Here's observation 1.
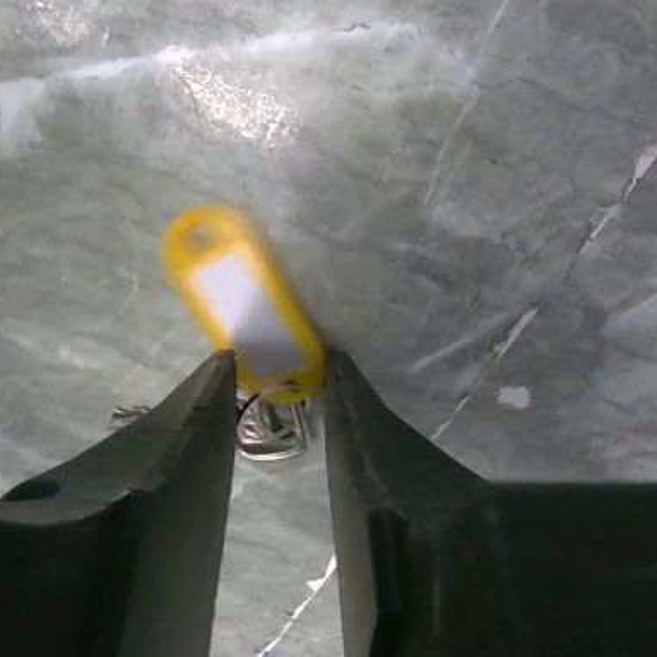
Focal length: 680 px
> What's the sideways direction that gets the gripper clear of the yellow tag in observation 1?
Right
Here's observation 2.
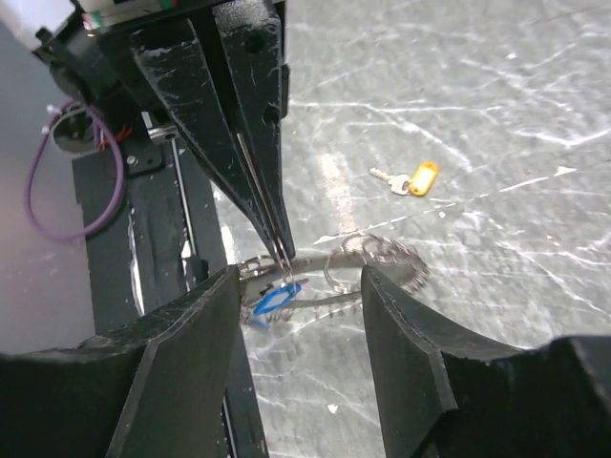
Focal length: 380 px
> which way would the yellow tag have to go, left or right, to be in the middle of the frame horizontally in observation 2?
Left
